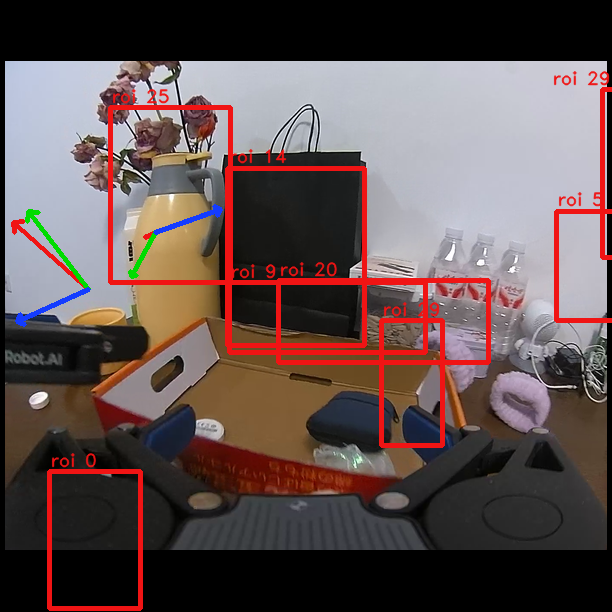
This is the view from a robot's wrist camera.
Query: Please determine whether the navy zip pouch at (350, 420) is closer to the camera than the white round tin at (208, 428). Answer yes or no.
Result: Yes.
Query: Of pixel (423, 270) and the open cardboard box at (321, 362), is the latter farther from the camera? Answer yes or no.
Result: No.
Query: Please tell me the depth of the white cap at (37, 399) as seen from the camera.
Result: 11.7 in.
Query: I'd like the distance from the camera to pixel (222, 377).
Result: 16.6 in.
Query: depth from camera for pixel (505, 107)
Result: 17.1 in.
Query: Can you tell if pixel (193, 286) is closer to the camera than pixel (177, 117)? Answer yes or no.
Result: Yes.
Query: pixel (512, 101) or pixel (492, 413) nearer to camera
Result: Pixel (492, 413).
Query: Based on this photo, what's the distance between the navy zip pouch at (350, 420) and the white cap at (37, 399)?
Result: 15.7 in.
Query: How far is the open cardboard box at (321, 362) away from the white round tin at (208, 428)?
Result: 7.0 in.
